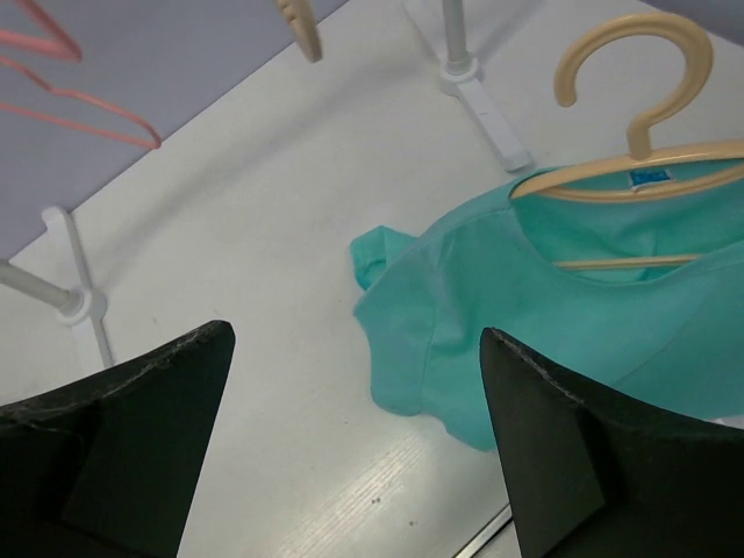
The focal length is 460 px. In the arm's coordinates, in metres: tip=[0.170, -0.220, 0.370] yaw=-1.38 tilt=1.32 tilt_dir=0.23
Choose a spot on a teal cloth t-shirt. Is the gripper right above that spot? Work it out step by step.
Teal cloth t-shirt: at (655, 331)
Where the gripper would land: (423, 445)
Error right in the image ~ 0.183 m
Error up in the image ~ 0.061 m
Image right, in the arm's axes = (cos(yaw), sin(yaw)) = (cos(-1.38), sin(-1.38)) = (0.190, -0.982)
Image up, in the arm's axes = (-sin(yaw), cos(yaw)) = (0.982, 0.190)
Move = error right * image right + error up * image up = 0.183 * (0.190, -0.982) + 0.061 * (0.982, 0.190) = (0.095, -0.168) m
Target = tip + move = (0.170, -0.220) + (0.095, -0.168) = (0.265, -0.388) m
Length of the move = sqrt(0.095**2 + (-0.168)**2) = 0.193 m
Lined up (within 0.02 m)? 0.193 >= 0.02, so no
